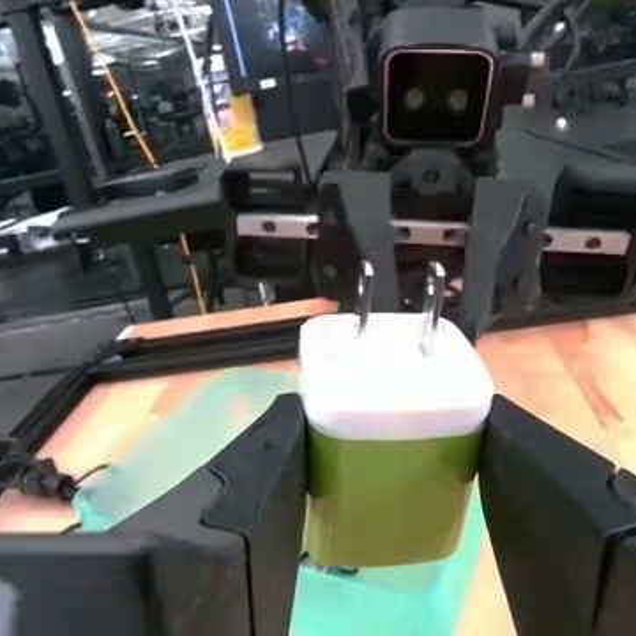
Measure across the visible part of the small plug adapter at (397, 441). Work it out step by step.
Real size ≈ 4.7 cm
Edges: (393, 313), (402, 563)
Size in the image = √((402 − 393)² + (563 − 313)²) = 250 px
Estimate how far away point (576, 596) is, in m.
0.067
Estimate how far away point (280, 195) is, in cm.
25.2
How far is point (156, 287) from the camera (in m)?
2.203
